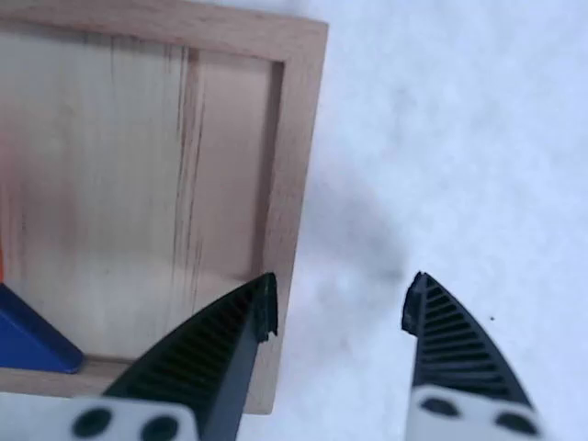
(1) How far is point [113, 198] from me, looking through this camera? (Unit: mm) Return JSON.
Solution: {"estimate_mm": 130}
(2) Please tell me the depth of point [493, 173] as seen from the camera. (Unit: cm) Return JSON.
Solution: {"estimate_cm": 12.5}
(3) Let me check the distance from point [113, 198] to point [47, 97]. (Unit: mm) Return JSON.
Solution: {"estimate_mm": 34}
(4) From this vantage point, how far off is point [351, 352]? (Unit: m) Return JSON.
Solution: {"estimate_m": 0.150}
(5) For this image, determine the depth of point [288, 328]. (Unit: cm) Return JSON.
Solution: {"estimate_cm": 14.6}
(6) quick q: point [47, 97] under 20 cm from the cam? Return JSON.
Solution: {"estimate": true}
